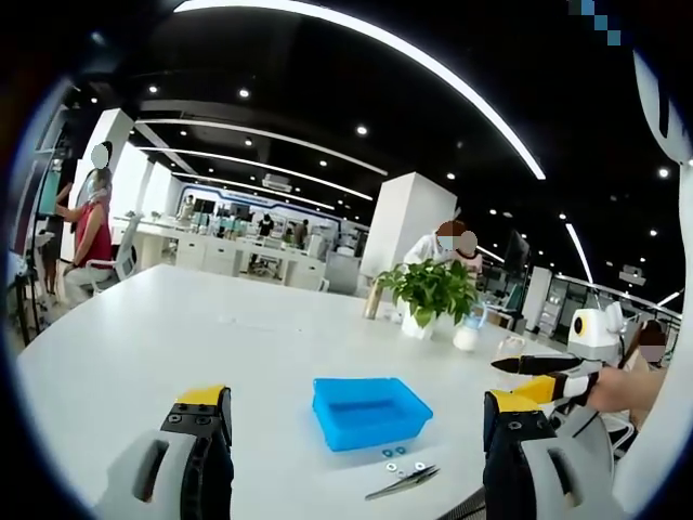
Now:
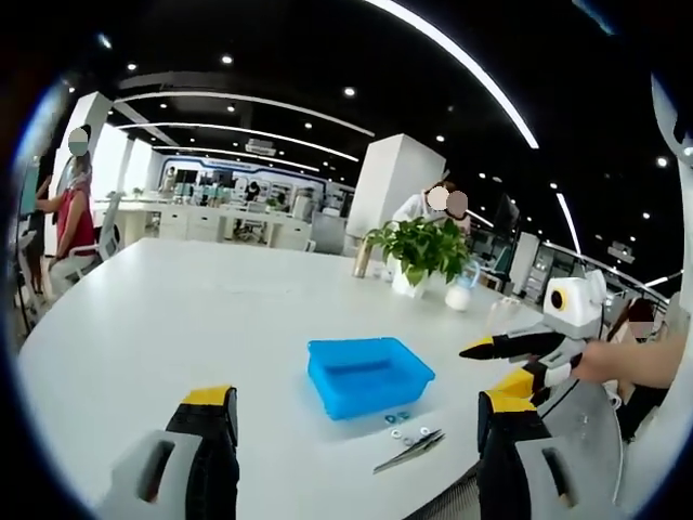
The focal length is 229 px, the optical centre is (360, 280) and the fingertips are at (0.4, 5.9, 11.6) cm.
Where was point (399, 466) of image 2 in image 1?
[392, 495]
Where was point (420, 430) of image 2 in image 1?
[415, 465]
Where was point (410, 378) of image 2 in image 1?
[410, 416]
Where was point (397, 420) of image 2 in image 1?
[394, 455]
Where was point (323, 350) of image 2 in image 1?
[328, 387]
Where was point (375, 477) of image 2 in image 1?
[367, 503]
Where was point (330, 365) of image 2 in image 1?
[334, 402]
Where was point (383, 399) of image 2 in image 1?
[383, 434]
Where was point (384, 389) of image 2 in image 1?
[384, 425]
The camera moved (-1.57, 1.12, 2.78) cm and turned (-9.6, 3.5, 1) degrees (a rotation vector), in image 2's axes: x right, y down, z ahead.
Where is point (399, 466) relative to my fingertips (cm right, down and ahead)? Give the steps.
Match in image 1: (392, 495)
Lens distortion: too large to triangulate
Depth ≈ 20.2 cm
Right of the camera ≈ 4.6 cm
Down from the camera ≈ 22.0 cm
Offset = (right, down, depth) - fingertips = (4.6, 22.0, 20.2) - (0.4, 5.9, 11.6) = (4.2, 16.1, 8.6) cm
Is that point where the fingertips would close? no
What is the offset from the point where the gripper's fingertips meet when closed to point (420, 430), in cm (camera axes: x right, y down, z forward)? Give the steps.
Match in image 1: (415, 465)
Lens distortion: too large to triangulate
Depth ≈ 26.5 cm
Right of the camera ≈ 8.4 cm
Down from the camera ≈ 21.1 cm
Offset = (right, down, depth) - fingertips = (8.4, 21.1, 26.5) - (0.4, 5.9, 11.6) = (8.0, 15.2, 14.9) cm
Is that point where the fingertips would close? no
